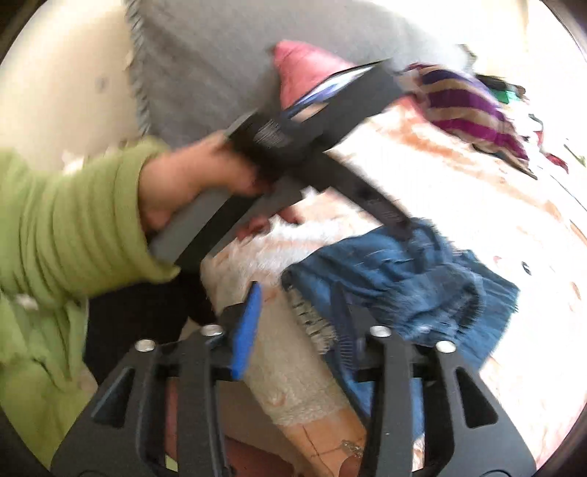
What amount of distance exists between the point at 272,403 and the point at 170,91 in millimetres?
669

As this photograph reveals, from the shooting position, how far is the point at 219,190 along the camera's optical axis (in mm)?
118

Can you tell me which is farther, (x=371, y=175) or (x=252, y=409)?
(x=371, y=175)

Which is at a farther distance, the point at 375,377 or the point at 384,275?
the point at 384,275

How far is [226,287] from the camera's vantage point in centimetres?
24.9

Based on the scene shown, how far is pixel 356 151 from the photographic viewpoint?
493 millimetres

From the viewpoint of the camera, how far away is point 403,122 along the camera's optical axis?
0.514 metres

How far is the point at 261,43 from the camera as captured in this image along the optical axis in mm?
473

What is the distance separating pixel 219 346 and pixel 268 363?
0.452 feet

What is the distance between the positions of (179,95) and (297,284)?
22.38 inches

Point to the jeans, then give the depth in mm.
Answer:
(421,287), 162 mm

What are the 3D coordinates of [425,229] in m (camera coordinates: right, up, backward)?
(0.147, 0.006, -0.221)

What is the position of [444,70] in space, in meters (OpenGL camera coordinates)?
(0.500, 0.543, -0.471)

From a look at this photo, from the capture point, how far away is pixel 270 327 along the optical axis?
0.680ft

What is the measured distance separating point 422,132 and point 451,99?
0.197m

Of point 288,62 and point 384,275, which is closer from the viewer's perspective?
point 384,275

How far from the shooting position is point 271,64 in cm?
51.9

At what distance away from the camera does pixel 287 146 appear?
0.103m

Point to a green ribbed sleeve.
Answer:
[73, 212]
